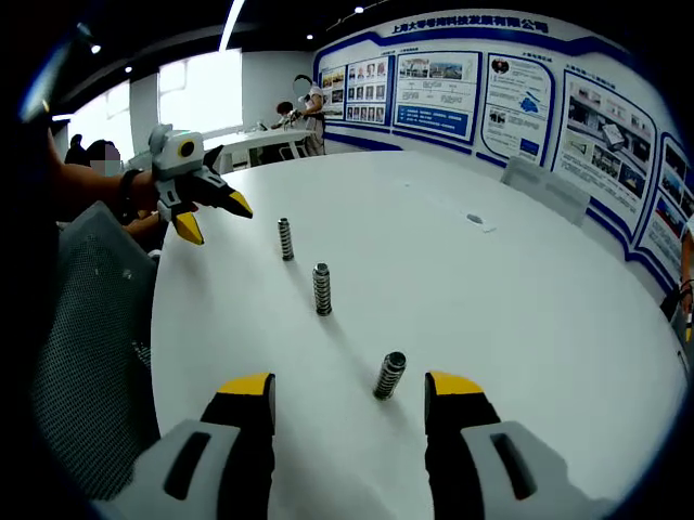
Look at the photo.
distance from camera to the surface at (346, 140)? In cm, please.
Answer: 337.5
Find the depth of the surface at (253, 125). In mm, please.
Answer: 3345
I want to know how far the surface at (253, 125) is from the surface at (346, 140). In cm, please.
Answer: 180.0
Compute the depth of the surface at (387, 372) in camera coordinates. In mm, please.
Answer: 137
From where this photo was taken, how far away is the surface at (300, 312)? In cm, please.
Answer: 23.3
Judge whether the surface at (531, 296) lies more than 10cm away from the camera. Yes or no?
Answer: yes
